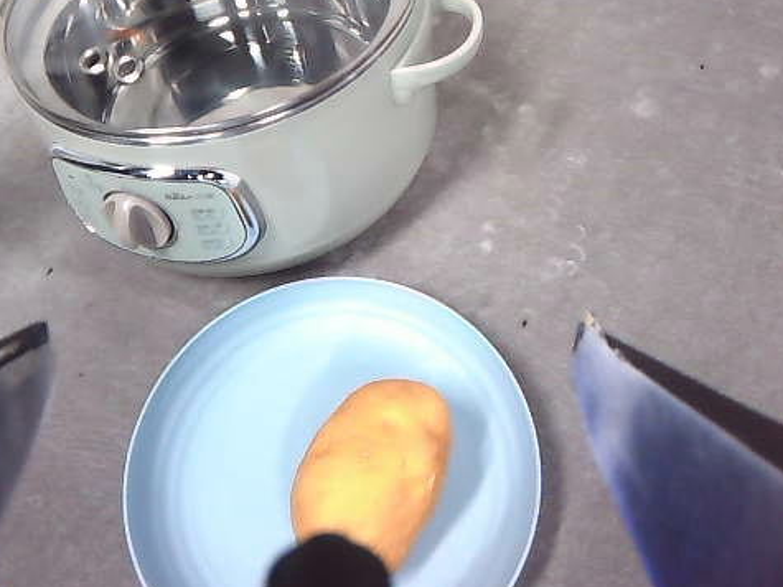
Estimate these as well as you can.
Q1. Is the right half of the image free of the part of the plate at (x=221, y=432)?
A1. yes

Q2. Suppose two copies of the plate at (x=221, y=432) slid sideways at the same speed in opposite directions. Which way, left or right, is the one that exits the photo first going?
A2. left

